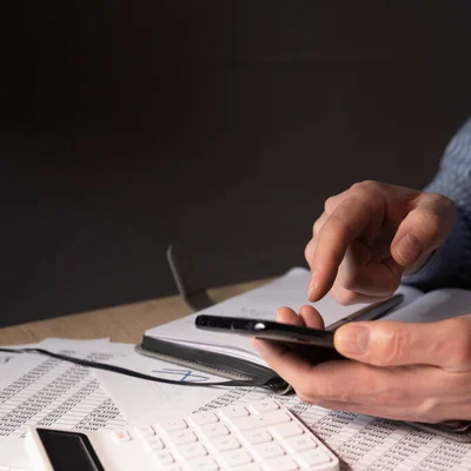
1. Width across the pen located at (x=370, y=311), please. (Unit: mm) Return JSON.
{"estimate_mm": 9}
2. Looking at this photo, what's the depth of the pen located at (x=370, y=311) in mm? Return JSON.
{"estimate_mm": 656}
